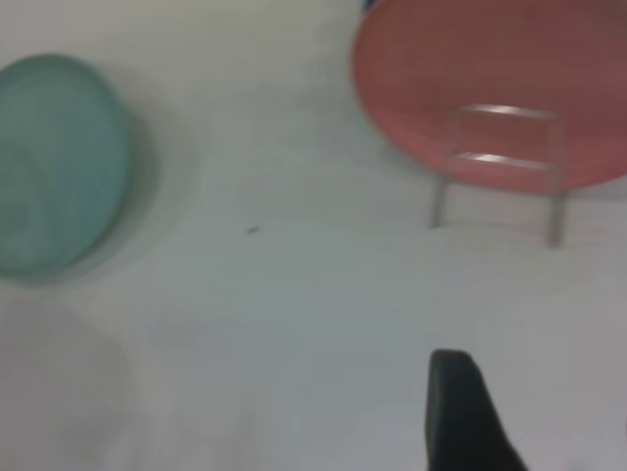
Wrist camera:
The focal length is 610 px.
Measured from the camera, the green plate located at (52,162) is 566 mm away.
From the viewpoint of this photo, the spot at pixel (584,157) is 421 mm away.
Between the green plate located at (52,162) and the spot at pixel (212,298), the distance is 215 mm.
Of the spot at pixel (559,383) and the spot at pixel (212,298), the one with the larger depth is the spot at pixel (212,298).
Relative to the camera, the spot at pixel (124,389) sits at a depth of 469 mm.
